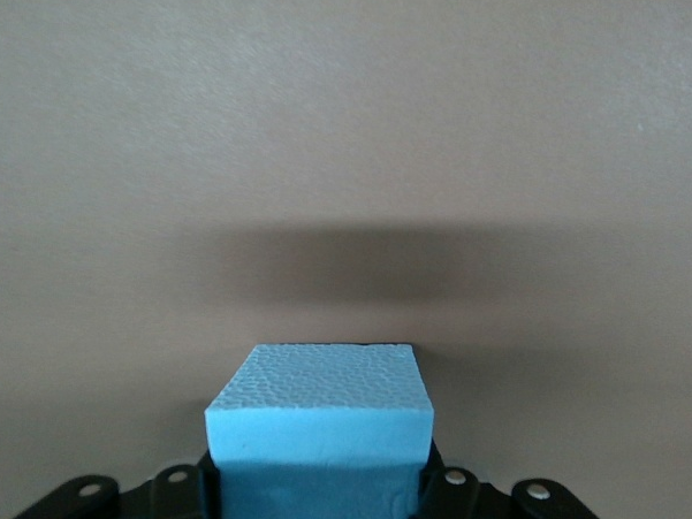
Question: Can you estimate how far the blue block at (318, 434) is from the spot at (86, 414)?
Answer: Approximately 11cm

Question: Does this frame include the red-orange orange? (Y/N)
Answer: N

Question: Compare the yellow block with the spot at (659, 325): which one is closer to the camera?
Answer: I can't see the yellow block here.

